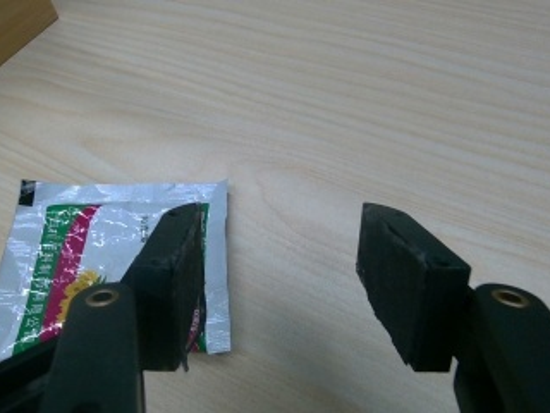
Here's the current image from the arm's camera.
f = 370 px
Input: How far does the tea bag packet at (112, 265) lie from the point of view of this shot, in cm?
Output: 14 centimetres
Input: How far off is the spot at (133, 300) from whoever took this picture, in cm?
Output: 6 centimetres
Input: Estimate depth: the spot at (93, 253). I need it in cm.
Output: 14 centimetres
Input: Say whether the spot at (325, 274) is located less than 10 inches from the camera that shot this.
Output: Yep
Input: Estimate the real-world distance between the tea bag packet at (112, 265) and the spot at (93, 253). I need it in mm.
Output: 10 millimetres
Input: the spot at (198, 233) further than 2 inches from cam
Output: Yep
